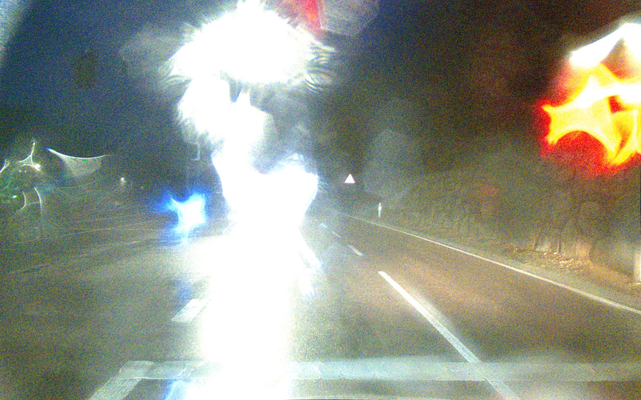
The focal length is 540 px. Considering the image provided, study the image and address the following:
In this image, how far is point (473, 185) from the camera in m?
19.2

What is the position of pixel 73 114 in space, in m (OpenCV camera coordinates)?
(-18.80, -5.87, 40.26)

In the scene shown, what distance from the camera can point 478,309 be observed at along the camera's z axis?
290 inches

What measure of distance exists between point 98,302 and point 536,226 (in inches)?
421

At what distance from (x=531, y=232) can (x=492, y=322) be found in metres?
8.21

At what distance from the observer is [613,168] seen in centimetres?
1096

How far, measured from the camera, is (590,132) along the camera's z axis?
18759mm

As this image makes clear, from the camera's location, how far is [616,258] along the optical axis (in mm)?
10282

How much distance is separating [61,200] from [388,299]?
37801 mm

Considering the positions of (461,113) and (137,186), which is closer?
(137,186)

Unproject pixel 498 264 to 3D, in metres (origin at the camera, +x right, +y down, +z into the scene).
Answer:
(4.05, 1.51, 12.62)

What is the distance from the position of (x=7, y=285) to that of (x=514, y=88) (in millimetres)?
24166

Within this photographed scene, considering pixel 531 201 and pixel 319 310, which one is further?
pixel 531 201

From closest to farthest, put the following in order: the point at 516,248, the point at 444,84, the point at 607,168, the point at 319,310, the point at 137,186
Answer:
1. the point at 319,310
2. the point at 607,168
3. the point at 516,248
4. the point at 137,186
5. the point at 444,84

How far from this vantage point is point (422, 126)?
38.9m

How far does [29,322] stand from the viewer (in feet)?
21.7

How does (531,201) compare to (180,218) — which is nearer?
(531,201)

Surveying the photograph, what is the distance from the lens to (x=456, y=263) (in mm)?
12441

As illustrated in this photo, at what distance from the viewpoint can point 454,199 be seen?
20.7 meters

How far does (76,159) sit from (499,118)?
99.8ft

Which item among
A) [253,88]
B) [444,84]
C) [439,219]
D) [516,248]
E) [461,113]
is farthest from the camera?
[444,84]

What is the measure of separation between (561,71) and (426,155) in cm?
1941

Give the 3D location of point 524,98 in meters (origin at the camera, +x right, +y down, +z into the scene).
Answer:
(8.76, -4.14, 23.70)
